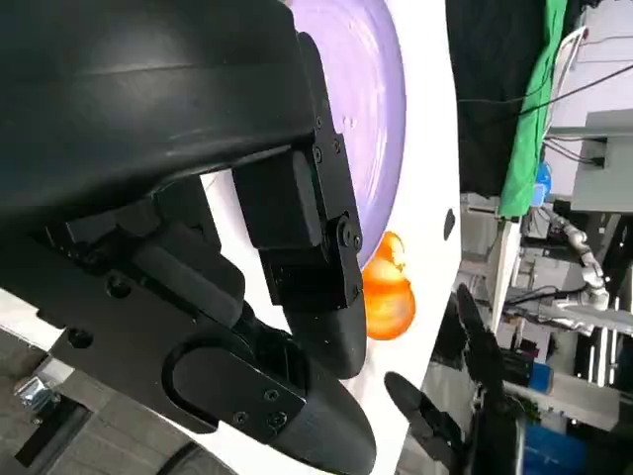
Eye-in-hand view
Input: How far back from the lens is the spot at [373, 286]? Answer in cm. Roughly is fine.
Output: 34 cm
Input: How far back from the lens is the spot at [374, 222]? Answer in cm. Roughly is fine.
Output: 31 cm
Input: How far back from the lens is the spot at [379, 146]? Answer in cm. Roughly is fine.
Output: 30 cm
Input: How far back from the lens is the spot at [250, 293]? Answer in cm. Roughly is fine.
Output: 24 cm
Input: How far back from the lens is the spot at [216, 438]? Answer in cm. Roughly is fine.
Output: 24 cm
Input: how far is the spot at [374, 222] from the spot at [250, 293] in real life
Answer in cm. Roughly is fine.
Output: 12 cm
